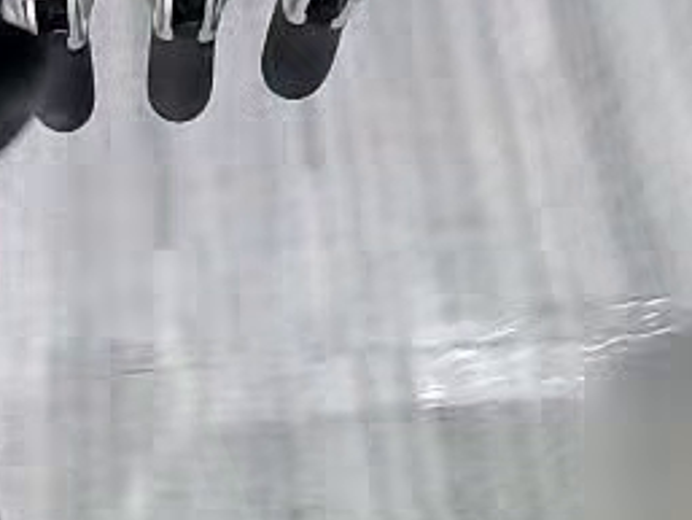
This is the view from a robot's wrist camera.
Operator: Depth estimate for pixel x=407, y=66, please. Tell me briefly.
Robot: Roughly 0.586 m.
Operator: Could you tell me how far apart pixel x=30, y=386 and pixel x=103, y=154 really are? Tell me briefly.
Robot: Straight line: 0.178 m.
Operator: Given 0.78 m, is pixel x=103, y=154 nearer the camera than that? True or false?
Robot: true
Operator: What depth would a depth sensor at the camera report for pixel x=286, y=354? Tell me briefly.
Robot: Roughly 0.547 m.
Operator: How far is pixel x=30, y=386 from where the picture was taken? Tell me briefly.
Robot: Looks like 0.558 m.
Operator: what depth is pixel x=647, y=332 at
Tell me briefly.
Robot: Around 0.536 m.
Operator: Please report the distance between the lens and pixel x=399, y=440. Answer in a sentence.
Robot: The camera is 0.531 m from pixel x=399, y=440.
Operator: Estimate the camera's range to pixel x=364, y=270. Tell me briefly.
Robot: About 0.555 m.
